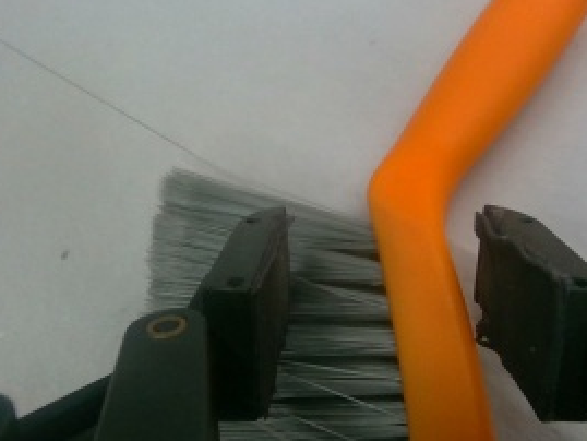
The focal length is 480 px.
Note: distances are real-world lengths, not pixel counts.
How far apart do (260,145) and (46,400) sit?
9.3 centimetres

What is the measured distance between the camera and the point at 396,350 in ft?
0.309

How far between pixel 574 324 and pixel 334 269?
0.050 meters

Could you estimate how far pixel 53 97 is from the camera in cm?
17.9

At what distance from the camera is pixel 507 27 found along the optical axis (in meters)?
0.118

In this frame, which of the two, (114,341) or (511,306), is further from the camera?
(114,341)

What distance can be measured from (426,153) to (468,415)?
63mm

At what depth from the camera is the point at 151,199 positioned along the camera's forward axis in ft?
0.496

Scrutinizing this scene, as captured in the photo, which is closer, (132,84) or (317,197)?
(317,197)

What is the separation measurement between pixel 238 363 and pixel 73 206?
0.109 metres

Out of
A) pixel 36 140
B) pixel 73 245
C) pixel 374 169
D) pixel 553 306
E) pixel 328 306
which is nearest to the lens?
pixel 553 306

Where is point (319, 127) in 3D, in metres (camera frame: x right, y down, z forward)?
(0.008, -0.028, 0.143)

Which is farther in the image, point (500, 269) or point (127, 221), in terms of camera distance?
point (127, 221)

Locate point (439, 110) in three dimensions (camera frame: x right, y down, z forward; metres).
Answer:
(0.038, -0.028, 0.119)

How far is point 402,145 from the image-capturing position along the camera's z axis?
122mm

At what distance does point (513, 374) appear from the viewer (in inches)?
3.10

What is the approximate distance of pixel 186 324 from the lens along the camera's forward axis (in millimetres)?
70

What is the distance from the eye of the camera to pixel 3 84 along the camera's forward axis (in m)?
0.190

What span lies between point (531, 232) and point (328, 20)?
0.349ft

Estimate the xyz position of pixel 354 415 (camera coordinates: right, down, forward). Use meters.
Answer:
(0.012, 0.039, 0.093)

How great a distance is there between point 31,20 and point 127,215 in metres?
0.104

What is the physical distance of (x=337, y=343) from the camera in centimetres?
9.8

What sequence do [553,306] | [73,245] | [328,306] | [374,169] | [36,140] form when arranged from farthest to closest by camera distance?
[36,140] > [73,245] > [374,169] > [328,306] > [553,306]
